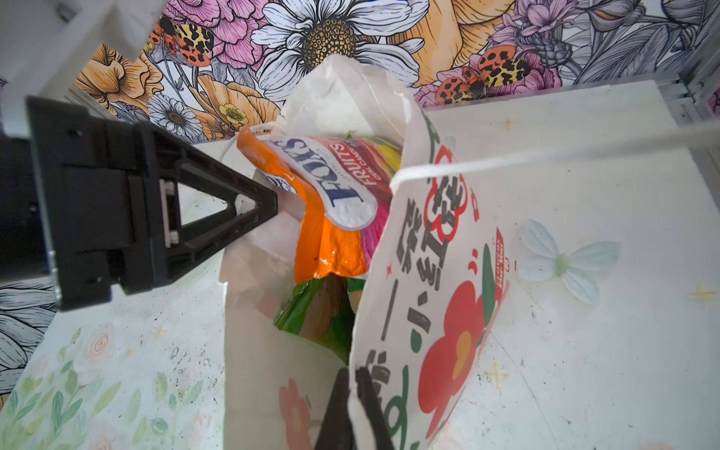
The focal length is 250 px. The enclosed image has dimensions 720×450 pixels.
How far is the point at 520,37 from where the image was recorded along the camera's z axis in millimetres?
395

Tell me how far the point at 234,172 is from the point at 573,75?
577 mm

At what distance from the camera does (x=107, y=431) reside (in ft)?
1.31

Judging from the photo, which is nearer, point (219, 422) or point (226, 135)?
point (219, 422)

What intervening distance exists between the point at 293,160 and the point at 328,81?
0.07 meters

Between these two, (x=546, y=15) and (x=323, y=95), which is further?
(x=546, y=15)

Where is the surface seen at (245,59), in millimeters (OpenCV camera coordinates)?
(-205, -319, 480)

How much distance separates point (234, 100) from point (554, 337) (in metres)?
0.69

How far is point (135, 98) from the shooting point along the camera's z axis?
596 mm

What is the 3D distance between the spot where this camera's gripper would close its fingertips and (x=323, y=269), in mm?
57

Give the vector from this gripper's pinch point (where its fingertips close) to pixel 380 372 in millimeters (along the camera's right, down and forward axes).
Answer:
(12, -3, 2)

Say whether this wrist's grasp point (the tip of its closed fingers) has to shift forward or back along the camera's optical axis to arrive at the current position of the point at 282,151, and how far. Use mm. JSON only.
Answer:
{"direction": "forward", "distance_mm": 60}

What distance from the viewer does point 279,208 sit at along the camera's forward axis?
7.43 inches

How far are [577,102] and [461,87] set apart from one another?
18.1 centimetres

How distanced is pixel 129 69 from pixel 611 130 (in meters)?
0.89

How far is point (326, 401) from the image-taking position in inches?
7.29

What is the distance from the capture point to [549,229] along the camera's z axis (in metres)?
0.34

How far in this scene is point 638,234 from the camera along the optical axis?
30.9cm

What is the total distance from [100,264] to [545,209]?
17.68 inches

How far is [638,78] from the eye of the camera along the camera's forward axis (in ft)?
1.34

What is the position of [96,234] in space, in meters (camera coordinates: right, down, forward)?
(-0.100, -0.002, 0.099)

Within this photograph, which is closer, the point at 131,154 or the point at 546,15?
the point at 131,154

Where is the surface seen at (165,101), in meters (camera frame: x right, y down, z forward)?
(-0.440, -0.302, 0.593)

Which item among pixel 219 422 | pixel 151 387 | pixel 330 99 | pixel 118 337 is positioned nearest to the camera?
pixel 330 99

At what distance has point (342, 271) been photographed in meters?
0.14

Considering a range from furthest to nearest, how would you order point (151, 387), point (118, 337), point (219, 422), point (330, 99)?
1. point (118, 337)
2. point (151, 387)
3. point (219, 422)
4. point (330, 99)

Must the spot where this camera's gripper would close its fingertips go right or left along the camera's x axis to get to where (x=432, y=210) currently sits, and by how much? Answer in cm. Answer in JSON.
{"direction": "right", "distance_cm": 4.1}
